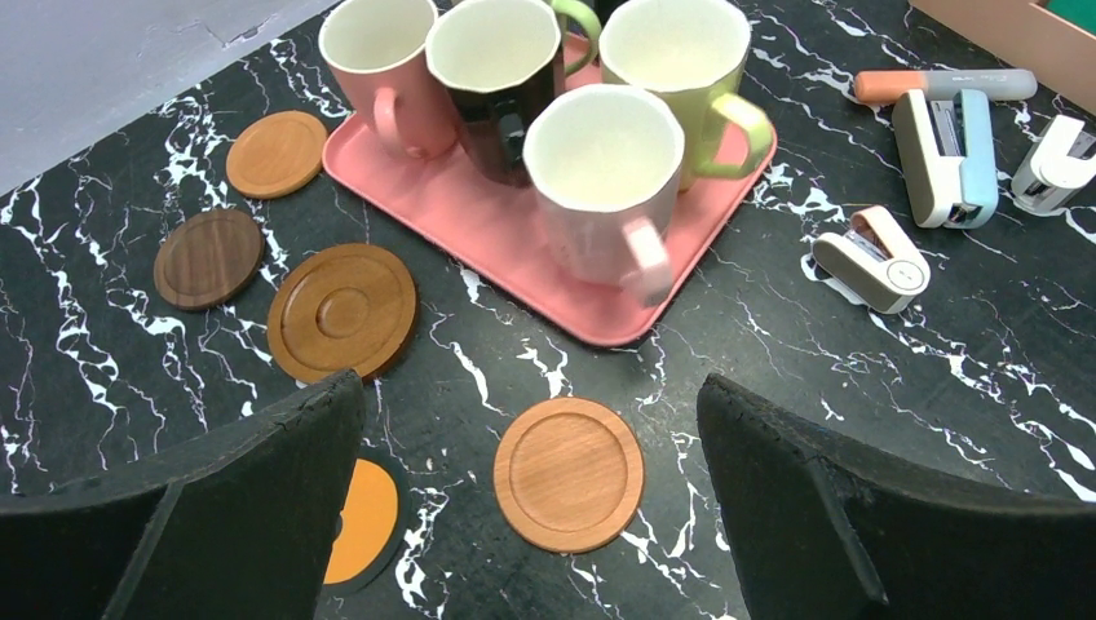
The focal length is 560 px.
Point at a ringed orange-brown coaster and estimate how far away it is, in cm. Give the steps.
Pixel: (569, 457)
Edge pixels: (569, 398), (569, 552)
Apparent size = 552 - 398 = 154 px
Real size ≈ 8.8 cm
Distance = focal length * real size / apparent size = 560 * 8.8 / 154 = 32.0 cm
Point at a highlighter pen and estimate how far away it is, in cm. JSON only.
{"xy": [1010, 84], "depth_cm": 39.0}
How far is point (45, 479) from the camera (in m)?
0.379
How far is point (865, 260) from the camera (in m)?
0.335
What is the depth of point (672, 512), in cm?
31.9
